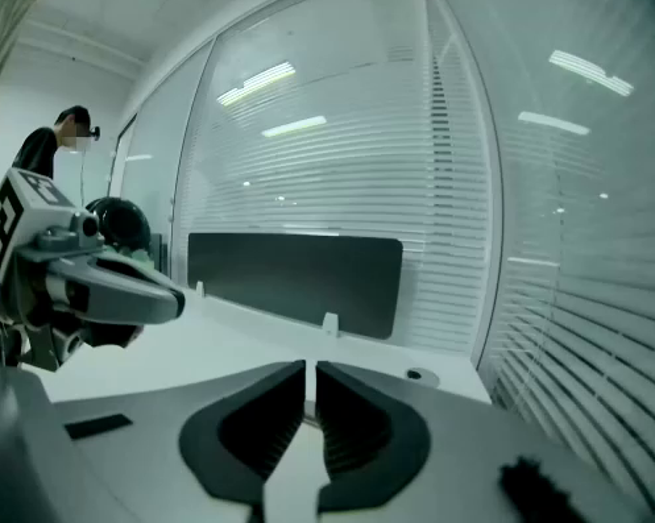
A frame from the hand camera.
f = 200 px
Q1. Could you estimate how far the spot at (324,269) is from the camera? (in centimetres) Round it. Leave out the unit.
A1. 52

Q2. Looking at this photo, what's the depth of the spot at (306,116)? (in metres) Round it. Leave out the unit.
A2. 0.57

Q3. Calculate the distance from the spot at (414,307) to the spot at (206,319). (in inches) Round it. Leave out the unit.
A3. 24

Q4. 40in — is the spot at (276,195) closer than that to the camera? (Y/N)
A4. Y

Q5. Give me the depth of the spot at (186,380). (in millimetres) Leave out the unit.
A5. 280

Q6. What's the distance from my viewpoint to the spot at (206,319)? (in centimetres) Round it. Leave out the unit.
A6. 53

